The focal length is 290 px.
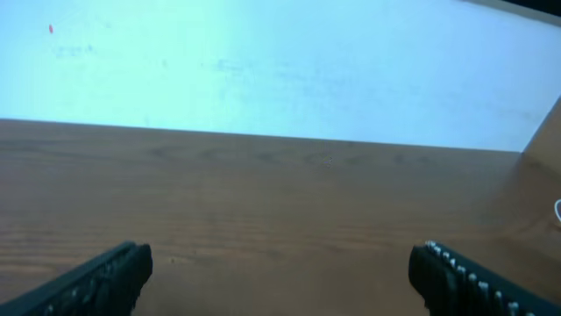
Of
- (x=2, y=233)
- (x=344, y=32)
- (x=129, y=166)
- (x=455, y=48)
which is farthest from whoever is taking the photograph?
(x=455, y=48)

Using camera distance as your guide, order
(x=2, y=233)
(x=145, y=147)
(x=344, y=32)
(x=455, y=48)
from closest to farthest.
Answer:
1. (x=2, y=233)
2. (x=145, y=147)
3. (x=344, y=32)
4. (x=455, y=48)

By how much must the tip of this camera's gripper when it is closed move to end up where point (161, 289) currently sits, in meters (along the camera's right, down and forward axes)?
(-0.119, 0.095, 0.184)

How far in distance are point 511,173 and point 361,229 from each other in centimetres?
58.9

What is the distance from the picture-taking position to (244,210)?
0.410 meters

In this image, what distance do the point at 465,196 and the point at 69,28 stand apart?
2.610ft

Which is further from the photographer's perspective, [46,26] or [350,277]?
[46,26]

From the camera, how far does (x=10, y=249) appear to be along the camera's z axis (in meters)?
0.285

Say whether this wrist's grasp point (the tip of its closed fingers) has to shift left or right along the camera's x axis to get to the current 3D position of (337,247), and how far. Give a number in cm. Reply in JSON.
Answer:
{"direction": "right", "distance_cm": 7.4}

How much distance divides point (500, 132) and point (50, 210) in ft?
3.538

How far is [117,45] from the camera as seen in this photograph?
49.8cm

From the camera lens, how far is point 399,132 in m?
0.747

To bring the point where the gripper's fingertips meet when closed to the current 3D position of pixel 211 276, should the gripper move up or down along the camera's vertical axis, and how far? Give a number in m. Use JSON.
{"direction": "down", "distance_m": 0.092}

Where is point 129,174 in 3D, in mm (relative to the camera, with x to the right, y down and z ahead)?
(-233, 24, 430)

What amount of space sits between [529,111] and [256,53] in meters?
0.842

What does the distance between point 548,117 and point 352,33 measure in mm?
727

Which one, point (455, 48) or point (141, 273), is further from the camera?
point (455, 48)

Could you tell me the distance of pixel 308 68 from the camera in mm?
604

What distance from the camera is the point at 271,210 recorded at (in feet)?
1.382

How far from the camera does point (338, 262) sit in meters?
0.358

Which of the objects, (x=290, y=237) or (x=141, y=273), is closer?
(x=141, y=273)

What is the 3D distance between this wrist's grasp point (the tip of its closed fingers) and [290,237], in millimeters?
293

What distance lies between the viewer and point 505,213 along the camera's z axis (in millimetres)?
551

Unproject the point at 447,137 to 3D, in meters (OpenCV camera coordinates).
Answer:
(0.467, -0.060, 0.803)

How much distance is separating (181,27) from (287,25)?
7.79 inches

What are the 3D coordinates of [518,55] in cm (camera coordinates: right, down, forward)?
(61.3, -26.7, 73.3)

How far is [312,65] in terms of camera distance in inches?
23.74
